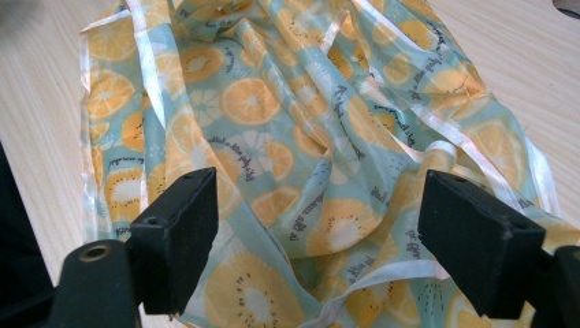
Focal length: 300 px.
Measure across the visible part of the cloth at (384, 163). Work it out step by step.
Real size ≈ 29.4 cm
Endpoints: (85, 163), (546, 163)
Size in the image = 546 - 85 = 461 px
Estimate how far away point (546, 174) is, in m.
0.158
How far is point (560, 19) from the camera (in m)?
0.296
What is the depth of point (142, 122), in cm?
22.0
